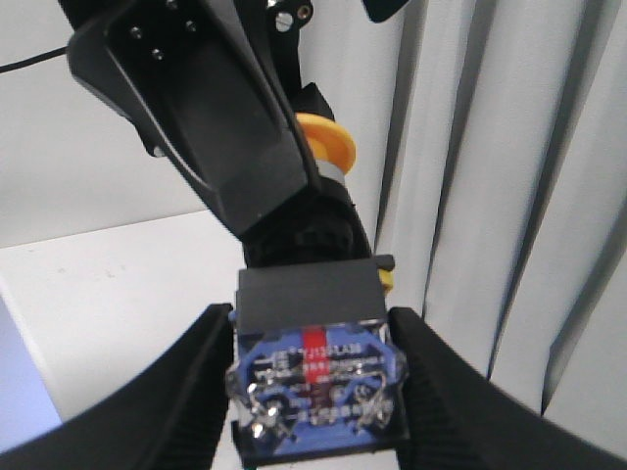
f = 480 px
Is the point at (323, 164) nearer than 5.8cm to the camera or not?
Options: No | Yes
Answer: No
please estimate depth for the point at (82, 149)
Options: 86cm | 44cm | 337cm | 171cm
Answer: 86cm
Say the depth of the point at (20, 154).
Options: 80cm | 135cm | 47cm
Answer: 80cm
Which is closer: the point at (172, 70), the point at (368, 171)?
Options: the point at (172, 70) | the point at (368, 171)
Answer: the point at (172, 70)
